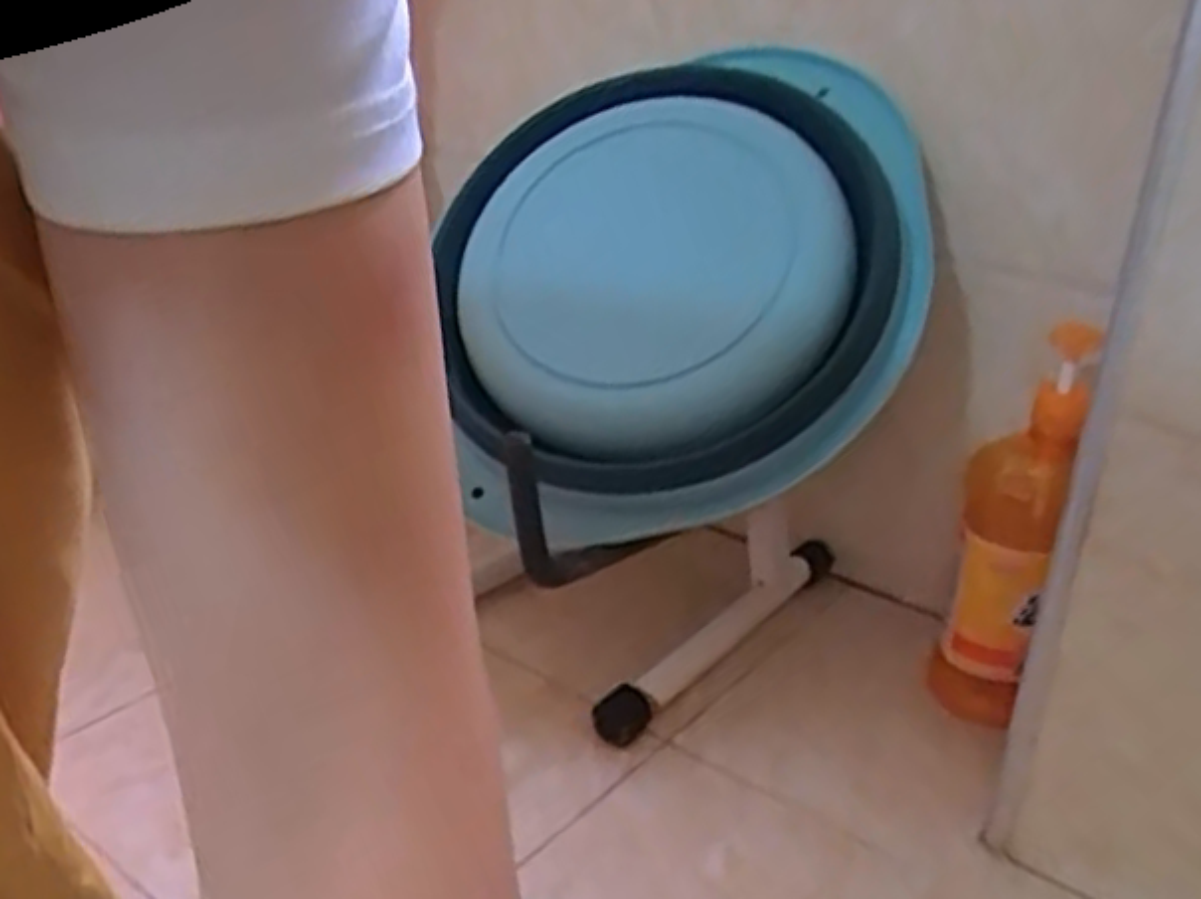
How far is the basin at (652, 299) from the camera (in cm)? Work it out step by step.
Opposite edges: (691, 60), (688, 529)
Real span ≈ 33.3 cm
Span in pixels = √((691 - 688)² + (529 - 60)²) = 469 px
Focal length ≈ 1140 px
Depth = focal length · real span / span in pixels = 1140 · 33.3 / 469 = 80.9 cm
